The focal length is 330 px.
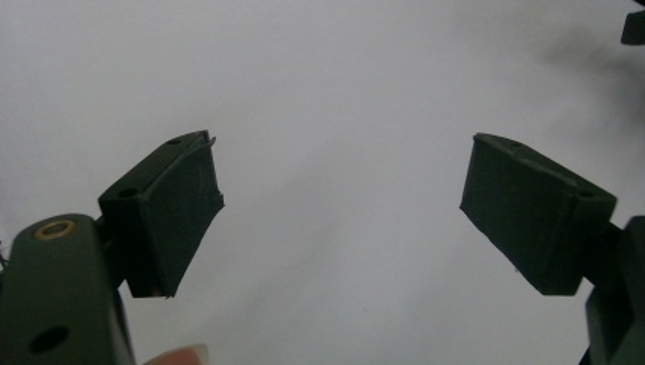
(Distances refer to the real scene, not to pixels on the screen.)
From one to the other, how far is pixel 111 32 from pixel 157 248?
218mm

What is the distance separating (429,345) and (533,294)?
79 millimetres

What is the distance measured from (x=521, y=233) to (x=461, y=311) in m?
0.121

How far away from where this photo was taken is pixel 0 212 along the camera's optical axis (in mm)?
159

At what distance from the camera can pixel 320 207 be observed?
0.196 m

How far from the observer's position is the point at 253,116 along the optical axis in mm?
216

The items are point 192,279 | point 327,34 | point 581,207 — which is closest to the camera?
point 581,207

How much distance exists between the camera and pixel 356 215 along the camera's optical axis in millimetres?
199

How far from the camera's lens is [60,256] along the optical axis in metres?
0.060

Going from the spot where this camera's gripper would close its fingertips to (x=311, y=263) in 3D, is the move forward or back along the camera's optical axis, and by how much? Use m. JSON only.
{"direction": "forward", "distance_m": 0.072}

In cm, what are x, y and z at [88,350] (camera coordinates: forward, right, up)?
(4.4, -3.1, -2.3)

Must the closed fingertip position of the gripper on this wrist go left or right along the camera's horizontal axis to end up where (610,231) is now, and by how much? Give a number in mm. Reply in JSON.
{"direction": "right", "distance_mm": 57}

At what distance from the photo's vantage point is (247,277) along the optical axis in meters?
0.170

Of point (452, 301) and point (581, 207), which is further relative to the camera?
point (452, 301)

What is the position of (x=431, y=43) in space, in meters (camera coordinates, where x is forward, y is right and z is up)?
(0.291, 0.096, 0.123)

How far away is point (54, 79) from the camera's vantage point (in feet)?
0.649

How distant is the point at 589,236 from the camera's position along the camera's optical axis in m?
0.072

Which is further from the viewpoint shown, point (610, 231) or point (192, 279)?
point (192, 279)

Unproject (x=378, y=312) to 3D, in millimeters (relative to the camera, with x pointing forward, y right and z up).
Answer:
(175, 29, -69)

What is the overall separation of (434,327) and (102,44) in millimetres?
270

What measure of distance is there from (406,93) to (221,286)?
19.0 cm

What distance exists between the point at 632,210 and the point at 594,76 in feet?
0.480

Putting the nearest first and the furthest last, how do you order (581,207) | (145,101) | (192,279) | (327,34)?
(581,207)
(192,279)
(145,101)
(327,34)

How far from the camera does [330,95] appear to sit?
23.8 centimetres

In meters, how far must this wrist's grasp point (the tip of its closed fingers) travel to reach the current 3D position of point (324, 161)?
0.104

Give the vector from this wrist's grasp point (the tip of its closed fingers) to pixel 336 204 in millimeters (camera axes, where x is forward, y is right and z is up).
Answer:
(92, 4, -18)

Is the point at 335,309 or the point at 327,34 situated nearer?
the point at 335,309
